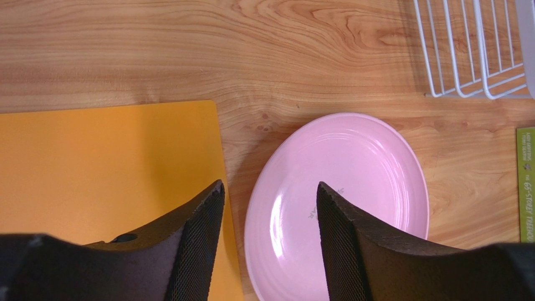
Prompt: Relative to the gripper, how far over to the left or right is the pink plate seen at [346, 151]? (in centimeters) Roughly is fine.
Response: 7 centimeters right

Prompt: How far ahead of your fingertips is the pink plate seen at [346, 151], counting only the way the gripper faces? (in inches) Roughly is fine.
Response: 3 inches

